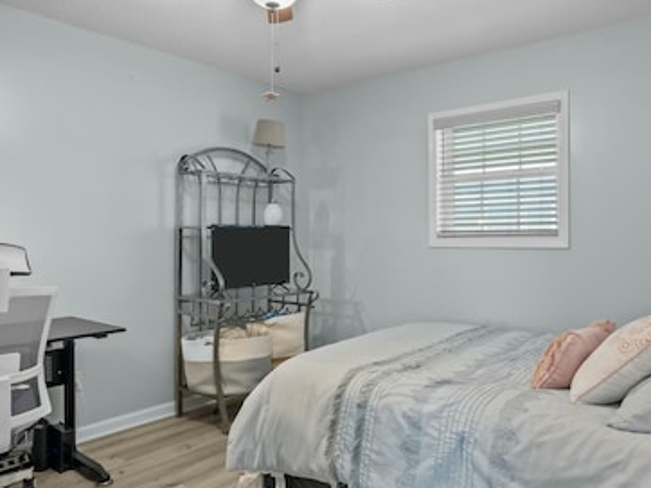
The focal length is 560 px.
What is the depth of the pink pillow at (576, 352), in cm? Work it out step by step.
Endpoints: (600, 321), (546, 389)
Real size ≈ 33.5 cm
Size in pixels = √((600 - 546)² + (389 - 321)²) = 87 px
Distance from the camera = focal length × real size / size in pixels = 560 × 33.5 / 87 = 215.6 cm
